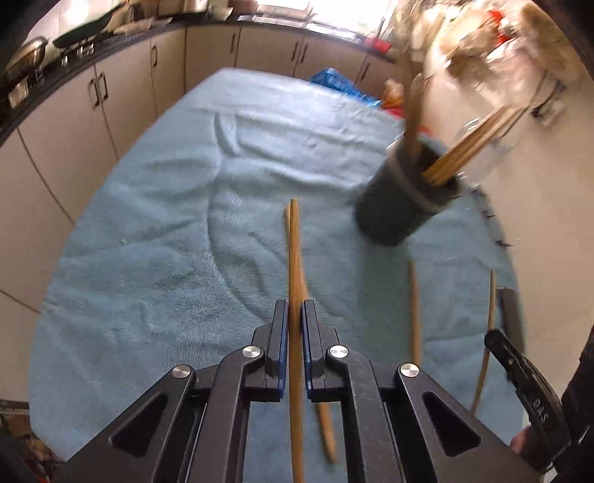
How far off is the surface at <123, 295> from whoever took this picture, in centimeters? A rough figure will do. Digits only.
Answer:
15
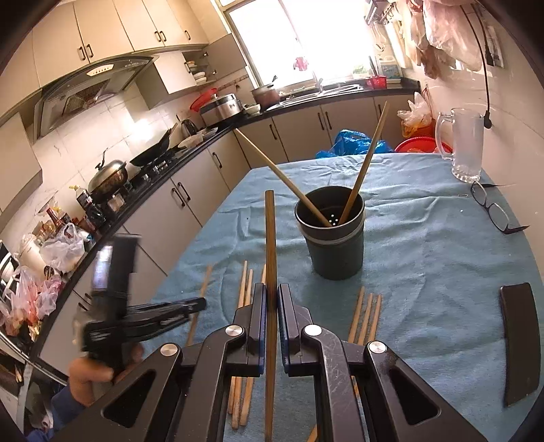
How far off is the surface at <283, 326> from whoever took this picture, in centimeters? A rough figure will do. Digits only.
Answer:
8
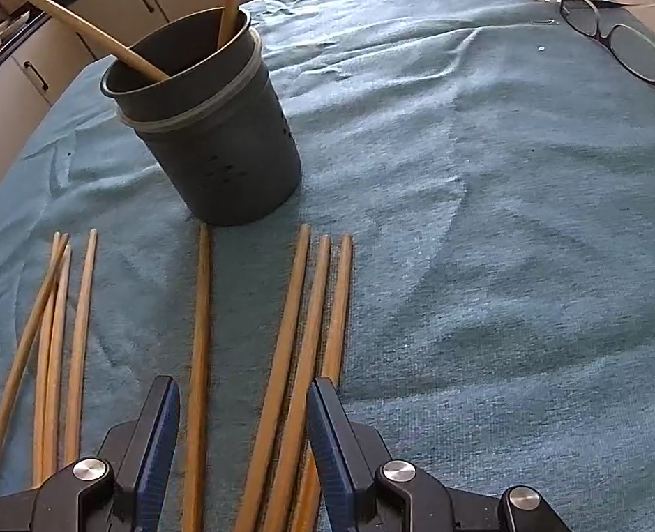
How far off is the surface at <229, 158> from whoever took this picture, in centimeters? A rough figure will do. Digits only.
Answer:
20
